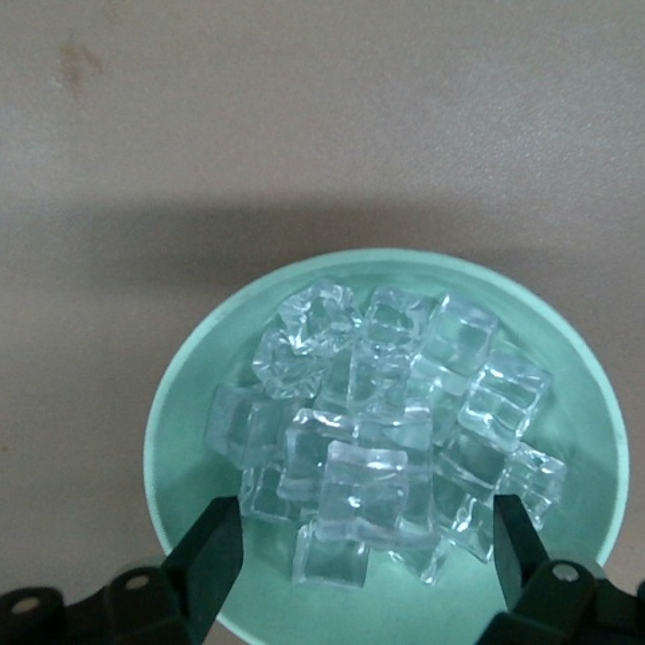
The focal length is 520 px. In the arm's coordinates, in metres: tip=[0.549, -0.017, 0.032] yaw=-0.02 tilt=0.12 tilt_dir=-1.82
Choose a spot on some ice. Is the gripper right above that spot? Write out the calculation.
Ice: at (383, 430)
Where the gripper would land: (369, 488)
Offset right in the image ≈ 0.005 m
Offset up in the image ≈ 0.021 m
Image right, in the arm's axes = (cos(yaw), sin(yaw)) = (cos(-0.02), sin(-0.02)) = (1.000, -0.020)
Image up, in the arm's axes = (-sin(yaw), cos(yaw)) = (0.020, 1.000)
Move = offset right × image right + offset up × image up = 0.005 × (1.000, -0.020) + 0.021 × (0.020, 1.000) = (0.005, 0.021) m
New position = tip + move = (0.549, -0.017) + (0.005, 0.021) = (0.554, 0.004) m
Length of the move = √(0.005² + 0.021²) = 0.022 m
Lined up (within 0.02 m)? 0.022 ≥ 0.02, so no
